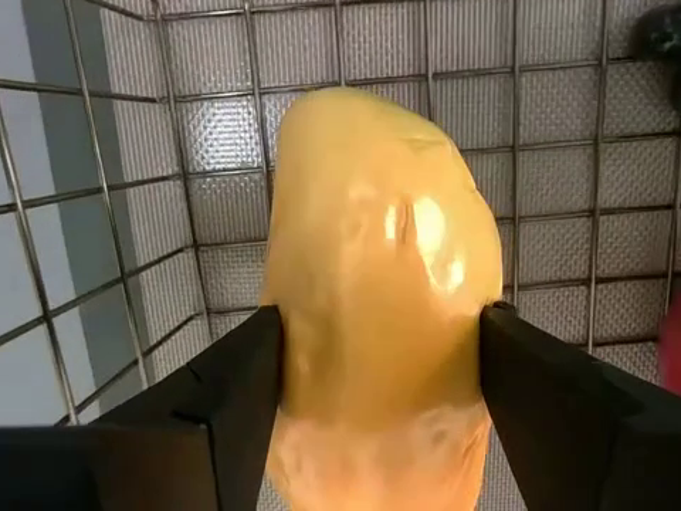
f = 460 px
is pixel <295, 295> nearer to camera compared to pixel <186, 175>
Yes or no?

Yes.

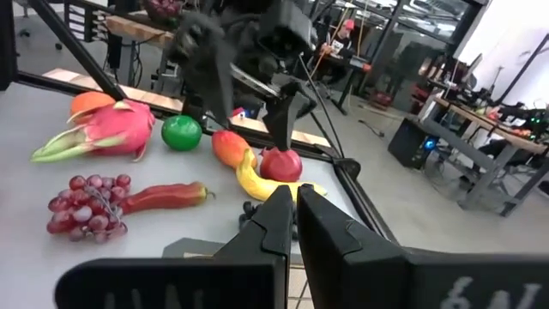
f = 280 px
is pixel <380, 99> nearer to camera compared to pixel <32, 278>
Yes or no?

No.

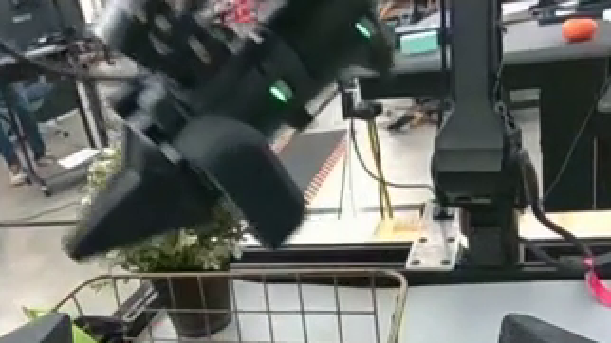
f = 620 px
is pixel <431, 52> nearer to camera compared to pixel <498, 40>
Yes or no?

No.

